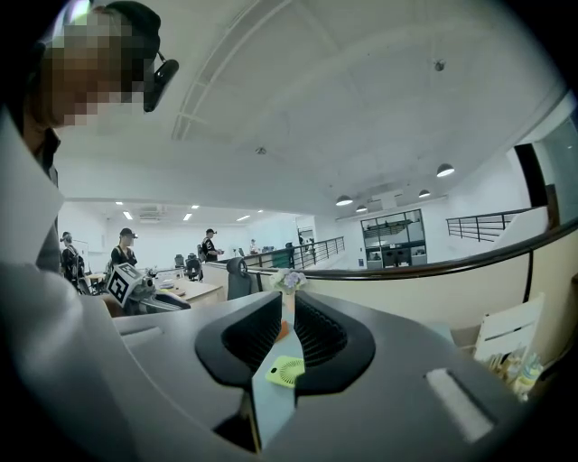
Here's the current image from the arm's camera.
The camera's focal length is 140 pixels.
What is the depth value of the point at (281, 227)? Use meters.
Close to 5.719 m.
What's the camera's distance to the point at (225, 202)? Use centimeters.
That's 270.5 cm.
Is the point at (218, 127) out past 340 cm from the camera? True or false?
False
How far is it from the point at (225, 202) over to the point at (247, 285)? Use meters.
Approximately 2.206 m.
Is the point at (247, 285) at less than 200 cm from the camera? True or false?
True
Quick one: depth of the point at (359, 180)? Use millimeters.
Approximately 4717 mm.
